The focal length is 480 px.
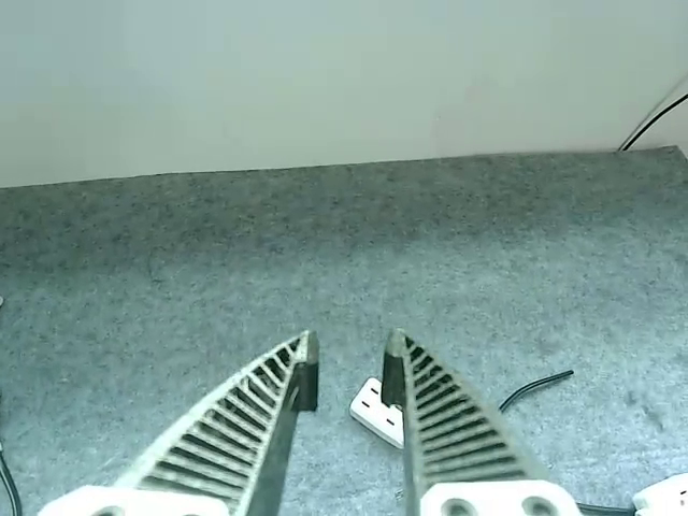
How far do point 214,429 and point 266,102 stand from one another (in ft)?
1.194

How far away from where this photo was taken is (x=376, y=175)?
489 millimetres

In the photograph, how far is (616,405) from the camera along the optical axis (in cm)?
39.5

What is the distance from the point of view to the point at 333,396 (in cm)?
37.7

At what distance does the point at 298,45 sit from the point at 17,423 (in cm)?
34.9

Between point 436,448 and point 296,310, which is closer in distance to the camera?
point 436,448

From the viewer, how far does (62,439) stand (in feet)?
1.141

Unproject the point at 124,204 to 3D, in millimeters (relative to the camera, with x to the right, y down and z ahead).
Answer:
(-215, -49, 449)

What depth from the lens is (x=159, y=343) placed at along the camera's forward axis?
38.8 cm

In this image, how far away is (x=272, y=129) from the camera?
444 mm

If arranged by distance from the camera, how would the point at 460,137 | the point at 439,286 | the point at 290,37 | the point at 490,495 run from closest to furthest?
the point at 490,495 → the point at 290,37 → the point at 439,286 → the point at 460,137

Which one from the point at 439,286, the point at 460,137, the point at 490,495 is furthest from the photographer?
the point at 460,137

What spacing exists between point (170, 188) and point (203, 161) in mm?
40

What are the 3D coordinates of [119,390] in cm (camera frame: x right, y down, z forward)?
(-17.9, 10.0, 36.8)

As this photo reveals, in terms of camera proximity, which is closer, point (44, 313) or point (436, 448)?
point (436, 448)

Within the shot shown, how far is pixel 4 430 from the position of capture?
347mm

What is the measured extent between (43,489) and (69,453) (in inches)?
1.06

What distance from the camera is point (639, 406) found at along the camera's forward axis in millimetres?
397

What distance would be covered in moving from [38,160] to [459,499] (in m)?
0.482

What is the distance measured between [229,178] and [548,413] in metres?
0.351

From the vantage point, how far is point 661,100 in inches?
19.48

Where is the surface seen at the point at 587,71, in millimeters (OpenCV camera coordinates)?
(212, -172, 448)

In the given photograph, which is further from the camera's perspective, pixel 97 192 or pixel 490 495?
pixel 97 192
